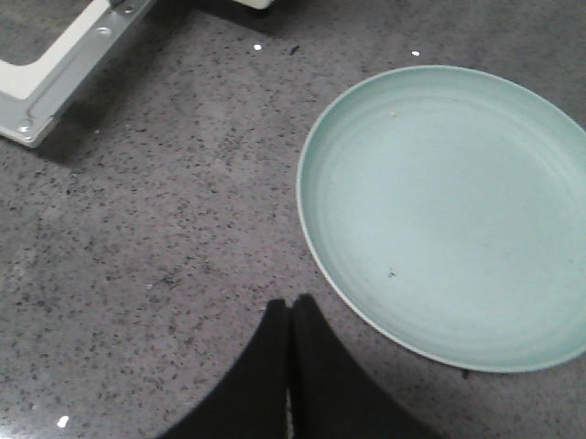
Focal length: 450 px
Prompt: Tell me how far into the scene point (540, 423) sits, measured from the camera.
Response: 0.231 m.

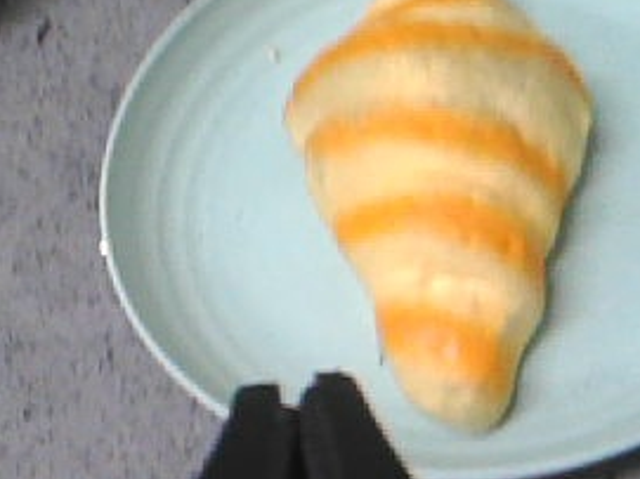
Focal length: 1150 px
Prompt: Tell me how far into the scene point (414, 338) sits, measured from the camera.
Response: 0.282 m.

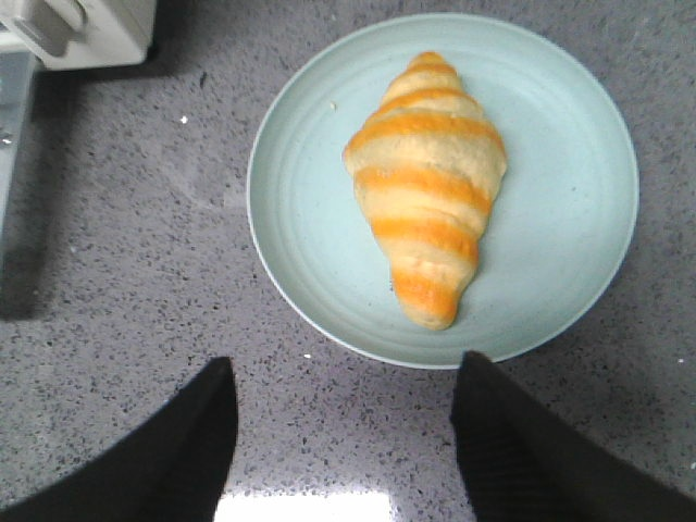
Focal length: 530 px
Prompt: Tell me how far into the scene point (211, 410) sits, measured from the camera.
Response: 0.092 m.

